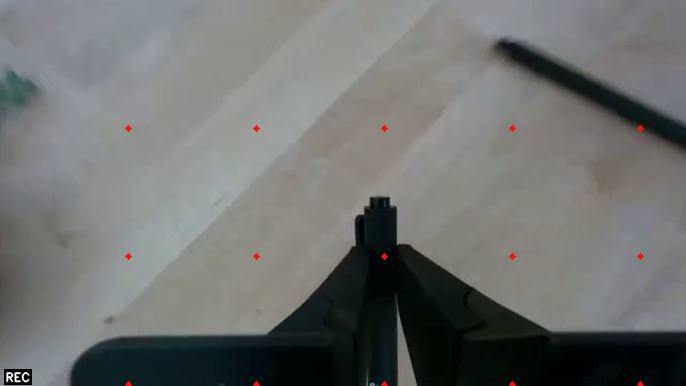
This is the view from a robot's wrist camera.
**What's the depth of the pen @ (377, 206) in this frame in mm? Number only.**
101

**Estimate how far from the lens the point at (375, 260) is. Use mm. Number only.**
99

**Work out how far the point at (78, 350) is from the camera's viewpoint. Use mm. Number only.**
174

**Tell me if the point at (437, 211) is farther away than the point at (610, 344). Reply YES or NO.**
YES

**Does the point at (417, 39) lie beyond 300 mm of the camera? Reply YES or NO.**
NO

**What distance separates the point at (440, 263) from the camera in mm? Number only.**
176

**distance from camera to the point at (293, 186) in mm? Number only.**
183

